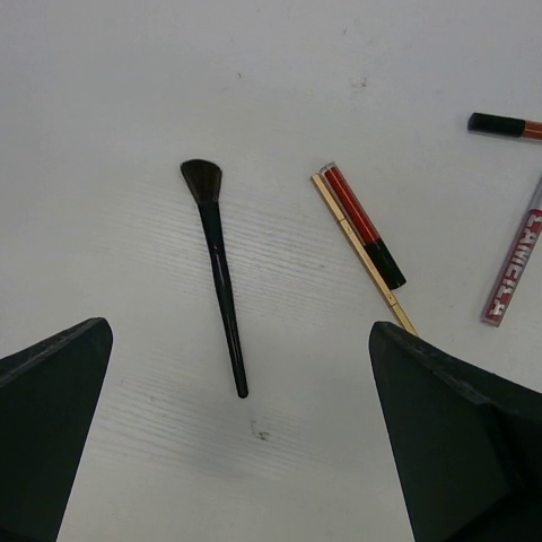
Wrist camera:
Should the camera swing right or left to bring the orange tube at x=538, y=129 toward the centre of the view?
Answer:
right
If the orange tube at x=538, y=129 drifted to the right in the image and the tan pencil at x=359, y=251 didn't move, would the two get closer horizontally?
Answer:
no
If the gripper moved a little to the left in this view, would it get closer to the red-and-black pencil at x=363, y=226?
Answer:
no
Which side of the frame should the arm head for if it wants to touch the red-and-black pencil at x=363, y=226: left or right?
Answer:
right
